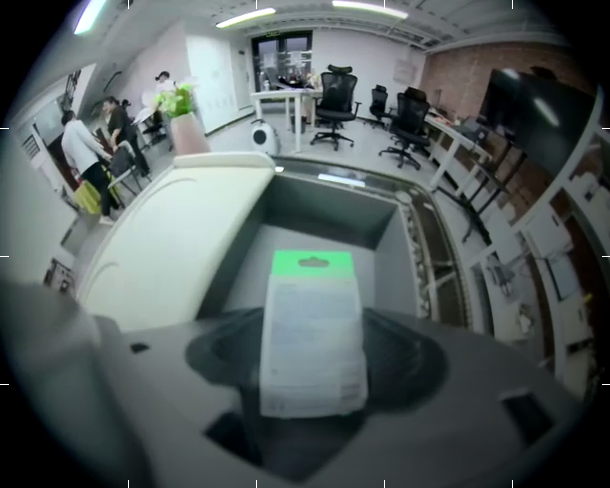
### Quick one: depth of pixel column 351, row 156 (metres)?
~1.83 metres.

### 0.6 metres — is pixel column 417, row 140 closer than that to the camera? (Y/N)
N.

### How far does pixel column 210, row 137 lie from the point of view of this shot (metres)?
~2.54 metres.

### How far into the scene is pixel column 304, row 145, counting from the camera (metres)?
~2.02 metres.

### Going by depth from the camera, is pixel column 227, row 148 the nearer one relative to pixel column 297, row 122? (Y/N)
N.

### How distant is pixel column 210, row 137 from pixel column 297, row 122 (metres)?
~2.68 metres.

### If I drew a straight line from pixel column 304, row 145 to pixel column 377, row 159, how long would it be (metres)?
~1.13 metres.

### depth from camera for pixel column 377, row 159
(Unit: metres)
~1.84 metres.

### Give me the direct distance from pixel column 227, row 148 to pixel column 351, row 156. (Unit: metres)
~2.08 metres.

